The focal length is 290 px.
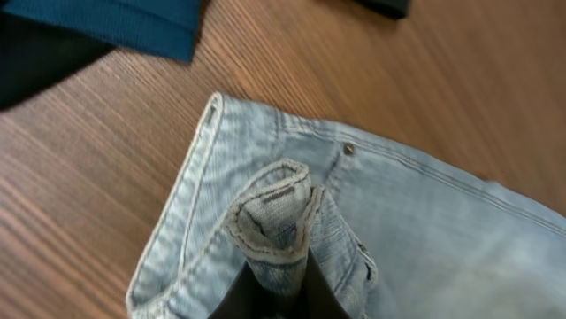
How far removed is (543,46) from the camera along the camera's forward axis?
26.8cm

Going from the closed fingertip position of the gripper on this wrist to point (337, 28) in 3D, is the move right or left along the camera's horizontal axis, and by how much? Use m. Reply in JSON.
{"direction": "right", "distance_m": 0.038}

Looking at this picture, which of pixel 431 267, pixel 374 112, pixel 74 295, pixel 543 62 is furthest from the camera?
pixel 543 62

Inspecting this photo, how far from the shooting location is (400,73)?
216mm

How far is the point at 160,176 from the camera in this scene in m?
0.167

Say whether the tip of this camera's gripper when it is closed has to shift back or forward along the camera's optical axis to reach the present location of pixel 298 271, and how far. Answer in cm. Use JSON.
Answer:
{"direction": "back", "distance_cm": 2.3}

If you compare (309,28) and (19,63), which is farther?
(309,28)

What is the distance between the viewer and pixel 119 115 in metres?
0.156

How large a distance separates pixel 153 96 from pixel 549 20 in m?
0.353

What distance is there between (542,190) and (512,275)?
0.091m

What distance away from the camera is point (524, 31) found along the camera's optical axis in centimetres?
25.8

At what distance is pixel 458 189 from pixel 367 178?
9.7 cm

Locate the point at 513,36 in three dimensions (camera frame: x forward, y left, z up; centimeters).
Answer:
(25.3, -20.5, 11.0)

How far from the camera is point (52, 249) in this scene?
0.152 m

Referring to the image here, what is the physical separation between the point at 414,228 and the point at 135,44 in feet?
0.770

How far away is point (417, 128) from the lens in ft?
0.746

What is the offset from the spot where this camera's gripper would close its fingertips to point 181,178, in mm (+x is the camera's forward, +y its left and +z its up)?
(74, 59, 23)

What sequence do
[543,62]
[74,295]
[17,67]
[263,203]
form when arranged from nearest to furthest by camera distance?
[263,203], [17,67], [74,295], [543,62]

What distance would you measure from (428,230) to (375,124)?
0.106 m

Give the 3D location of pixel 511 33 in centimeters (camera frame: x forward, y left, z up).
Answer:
(25.3, -20.3, 11.3)

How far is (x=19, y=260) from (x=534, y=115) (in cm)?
41.2

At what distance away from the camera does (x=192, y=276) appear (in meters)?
0.170

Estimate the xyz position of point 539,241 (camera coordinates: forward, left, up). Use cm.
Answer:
(29.5, -26.7, -8.4)

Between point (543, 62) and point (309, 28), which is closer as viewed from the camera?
point (309, 28)

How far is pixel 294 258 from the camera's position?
0.072 meters

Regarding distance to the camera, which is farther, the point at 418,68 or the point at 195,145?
the point at 418,68

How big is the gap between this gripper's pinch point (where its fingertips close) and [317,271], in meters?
0.023
